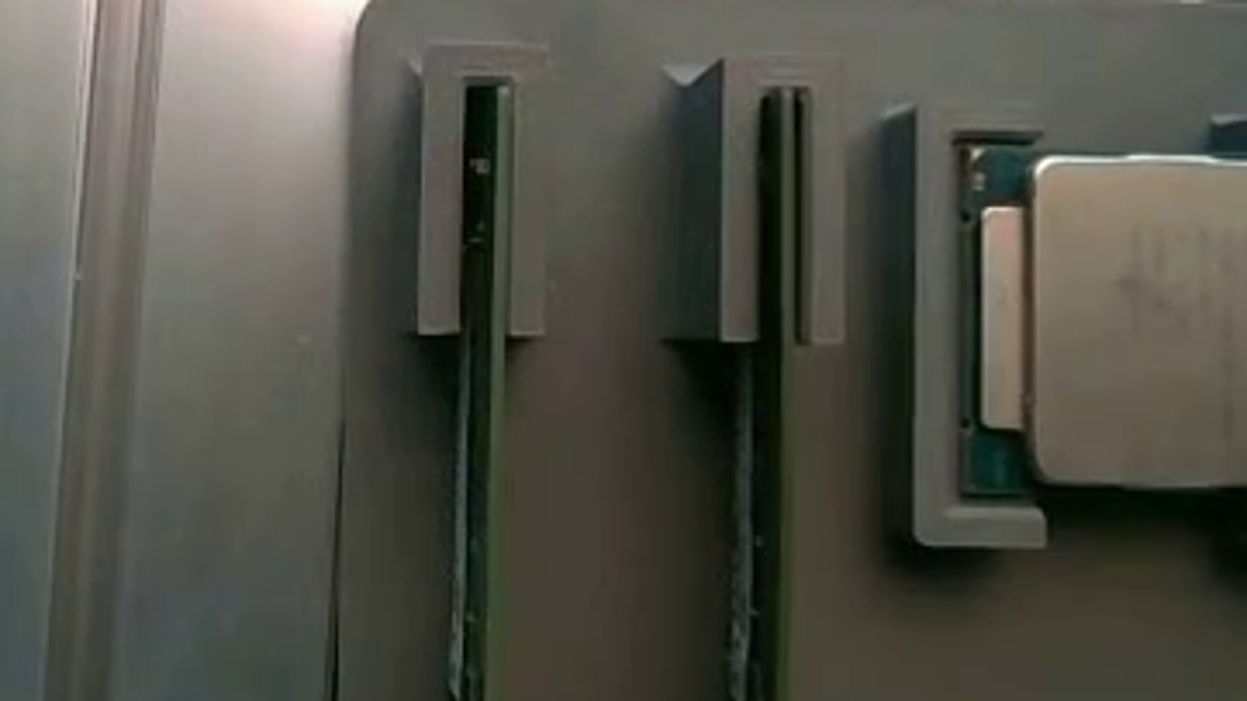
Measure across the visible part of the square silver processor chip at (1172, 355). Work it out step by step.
Actual size ≈ 4.2 cm
Edges: (1172, 157), (1172, 488)
Size in pixels = 488 - 157 = 331 px
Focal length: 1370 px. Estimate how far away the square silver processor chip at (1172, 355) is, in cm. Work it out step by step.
Depth = focal length * actual size / size in pixels = 1370 * 4.2 / 331 = 17.4 cm
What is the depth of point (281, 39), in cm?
19.4
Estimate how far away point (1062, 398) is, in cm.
17.2
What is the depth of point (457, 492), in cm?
17.6
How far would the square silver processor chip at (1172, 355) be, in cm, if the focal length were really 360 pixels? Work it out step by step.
Depth = focal length * actual size / size in pixels = 360 * 4.2 / 331 = 4.6 cm
